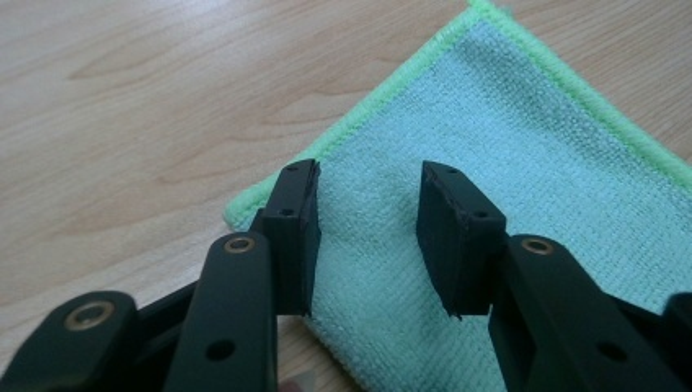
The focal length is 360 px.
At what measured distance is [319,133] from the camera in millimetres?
127

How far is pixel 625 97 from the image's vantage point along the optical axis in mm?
143

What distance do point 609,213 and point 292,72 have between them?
117 millimetres

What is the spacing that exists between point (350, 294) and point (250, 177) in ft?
0.175

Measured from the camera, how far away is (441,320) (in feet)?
0.303

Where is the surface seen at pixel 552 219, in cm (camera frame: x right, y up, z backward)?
(6.2, -0.7, -10.5)

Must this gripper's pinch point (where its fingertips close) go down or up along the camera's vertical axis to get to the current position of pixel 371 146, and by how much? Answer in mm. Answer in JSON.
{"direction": "up", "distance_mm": 17}

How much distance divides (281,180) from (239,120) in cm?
4.9

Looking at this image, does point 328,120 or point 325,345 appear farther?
point 328,120

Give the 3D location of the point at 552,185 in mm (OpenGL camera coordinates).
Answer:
(64, 3, -109)

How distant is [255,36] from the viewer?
14.1 centimetres

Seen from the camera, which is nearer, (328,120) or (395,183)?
(395,183)

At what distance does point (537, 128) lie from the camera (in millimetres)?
118

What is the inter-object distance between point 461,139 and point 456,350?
6.3cm

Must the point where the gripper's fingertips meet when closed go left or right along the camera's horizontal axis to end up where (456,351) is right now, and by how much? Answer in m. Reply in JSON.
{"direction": "right", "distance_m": 0.018}

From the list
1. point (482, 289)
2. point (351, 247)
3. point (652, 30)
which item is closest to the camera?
point (482, 289)

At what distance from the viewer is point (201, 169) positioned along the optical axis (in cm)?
11.9

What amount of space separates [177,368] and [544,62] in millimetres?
139

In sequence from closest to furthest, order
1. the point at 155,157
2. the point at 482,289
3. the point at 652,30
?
the point at 482,289, the point at 155,157, the point at 652,30

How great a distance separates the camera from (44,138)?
0.391ft

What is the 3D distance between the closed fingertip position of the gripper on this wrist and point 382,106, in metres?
0.032

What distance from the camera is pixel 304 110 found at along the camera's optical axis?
13.0 centimetres

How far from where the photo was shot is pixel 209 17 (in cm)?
14.2

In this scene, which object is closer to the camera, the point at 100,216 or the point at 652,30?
the point at 100,216

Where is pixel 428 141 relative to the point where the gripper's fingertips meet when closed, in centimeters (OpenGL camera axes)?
(1.6, 1.9, -0.2)

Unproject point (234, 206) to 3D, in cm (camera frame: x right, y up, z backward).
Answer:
(-3.5, -0.3, -11.1)

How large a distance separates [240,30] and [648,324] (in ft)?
0.500
